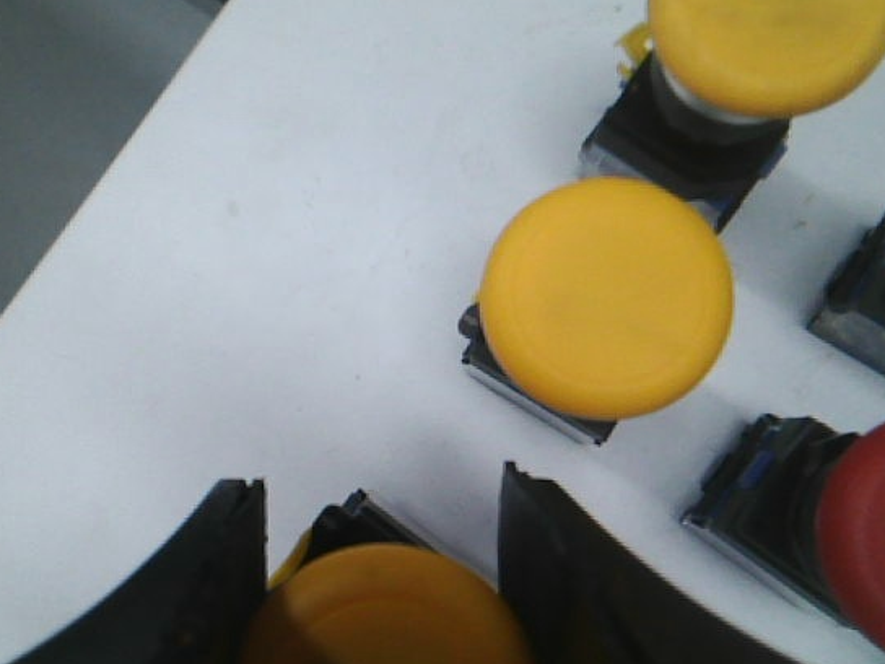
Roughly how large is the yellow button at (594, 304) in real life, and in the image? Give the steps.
True size ≈ 3.8 cm
Edge pixels: (494, 355), (718, 243)
Apparent size = √((718 - 494)² + (355 - 243)²) = 250 px
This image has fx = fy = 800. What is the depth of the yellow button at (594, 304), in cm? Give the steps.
Depth = focal length · true size / apparent size = 800 · 3.8 / 250 = 12.2 cm
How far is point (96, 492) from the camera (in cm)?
20.5
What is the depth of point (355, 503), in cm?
16.4
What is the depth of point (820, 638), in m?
0.181
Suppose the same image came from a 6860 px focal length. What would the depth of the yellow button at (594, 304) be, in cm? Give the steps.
Depth = focal length · true size / apparent size = 6860 · 3.8 / 250 = 104.3 cm
